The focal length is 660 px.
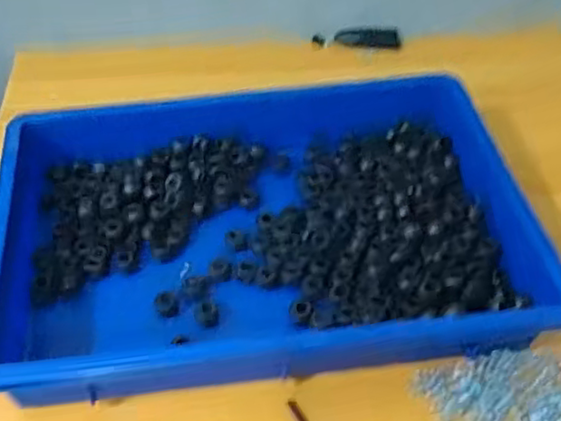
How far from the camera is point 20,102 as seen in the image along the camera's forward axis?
62.5 centimetres

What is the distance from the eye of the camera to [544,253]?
0.42 m

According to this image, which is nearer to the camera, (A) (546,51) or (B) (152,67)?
(A) (546,51)

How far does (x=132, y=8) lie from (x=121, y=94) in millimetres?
85

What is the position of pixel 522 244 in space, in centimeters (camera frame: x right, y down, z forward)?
(15.7, 2.3, 43.9)

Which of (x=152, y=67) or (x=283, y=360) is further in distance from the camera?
(x=152, y=67)

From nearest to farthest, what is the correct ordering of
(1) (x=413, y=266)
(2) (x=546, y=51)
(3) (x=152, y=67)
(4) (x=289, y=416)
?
(4) (x=289, y=416) < (1) (x=413, y=266) < (2) (x=546, y=51) < (3) (x=152, y=67)

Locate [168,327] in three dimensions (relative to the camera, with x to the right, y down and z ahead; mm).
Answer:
(-74, 78, 432)

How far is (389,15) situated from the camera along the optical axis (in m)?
0.68

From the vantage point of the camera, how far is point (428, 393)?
16.03 inches

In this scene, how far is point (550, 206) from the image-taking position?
1.758 feet

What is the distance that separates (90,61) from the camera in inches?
25.67

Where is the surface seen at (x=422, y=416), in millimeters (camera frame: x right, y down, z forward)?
(86, 124, 400)

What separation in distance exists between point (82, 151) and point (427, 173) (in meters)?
0.27

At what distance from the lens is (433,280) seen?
44.3 centimetres

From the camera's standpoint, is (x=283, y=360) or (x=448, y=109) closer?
(x=283, y=360)

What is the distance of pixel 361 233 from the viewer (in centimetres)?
48.2

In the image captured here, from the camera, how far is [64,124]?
51.4 centimetres

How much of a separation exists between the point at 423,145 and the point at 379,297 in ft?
0.50

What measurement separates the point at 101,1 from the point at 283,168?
271mm

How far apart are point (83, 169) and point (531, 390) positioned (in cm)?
36.2

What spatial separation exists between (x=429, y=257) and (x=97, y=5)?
412 mm

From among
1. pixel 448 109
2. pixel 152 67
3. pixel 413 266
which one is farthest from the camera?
pixel 152 67
